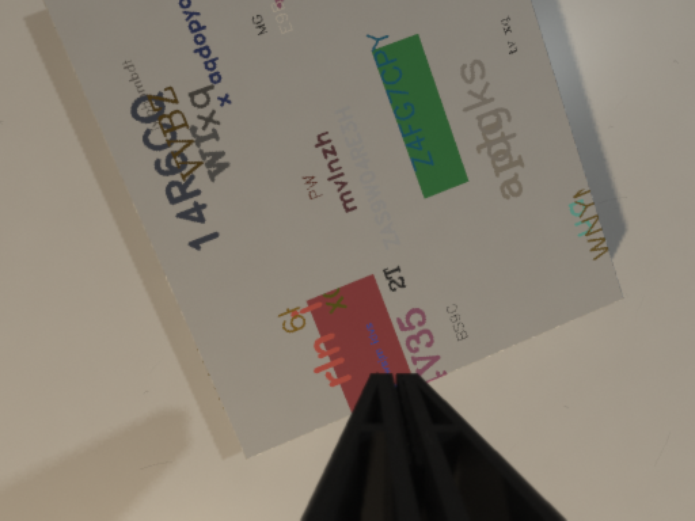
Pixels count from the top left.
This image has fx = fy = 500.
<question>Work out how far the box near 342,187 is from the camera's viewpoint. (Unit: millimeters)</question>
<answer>206 mm</answer>
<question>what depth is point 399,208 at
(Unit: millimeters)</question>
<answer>210 mm</answer>
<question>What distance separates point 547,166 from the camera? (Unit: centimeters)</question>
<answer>21.6 cm</answer>
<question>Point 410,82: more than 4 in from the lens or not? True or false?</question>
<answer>true</answer>
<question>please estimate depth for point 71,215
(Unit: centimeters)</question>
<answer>21.4 cm</answer>
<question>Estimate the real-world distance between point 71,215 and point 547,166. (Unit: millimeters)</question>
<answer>208 mm</answer>
